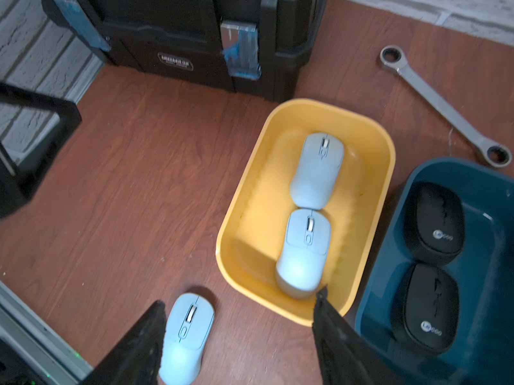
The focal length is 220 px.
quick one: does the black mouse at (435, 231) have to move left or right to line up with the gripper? left
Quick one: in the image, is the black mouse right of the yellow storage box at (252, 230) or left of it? right
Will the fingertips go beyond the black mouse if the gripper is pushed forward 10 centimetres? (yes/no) no
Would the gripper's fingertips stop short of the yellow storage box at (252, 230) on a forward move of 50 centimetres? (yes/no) no
